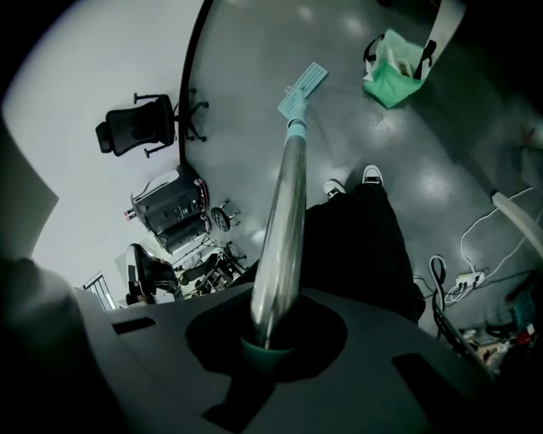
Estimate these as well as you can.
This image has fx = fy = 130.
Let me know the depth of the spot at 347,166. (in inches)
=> around 22.8 in
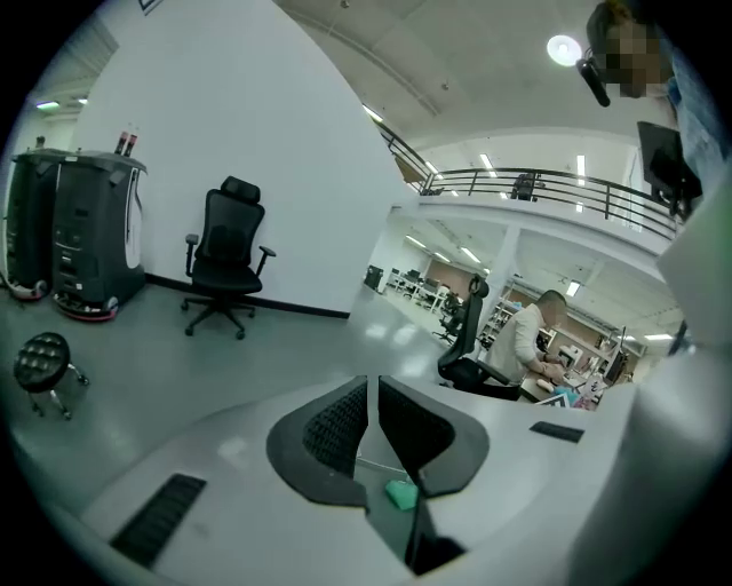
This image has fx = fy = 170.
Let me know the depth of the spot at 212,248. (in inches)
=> around 42.3 in
